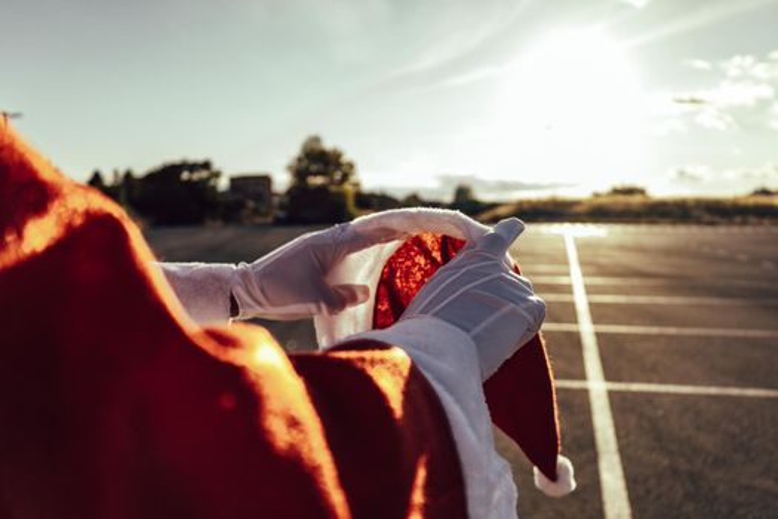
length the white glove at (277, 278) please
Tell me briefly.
23.8 cm or so.
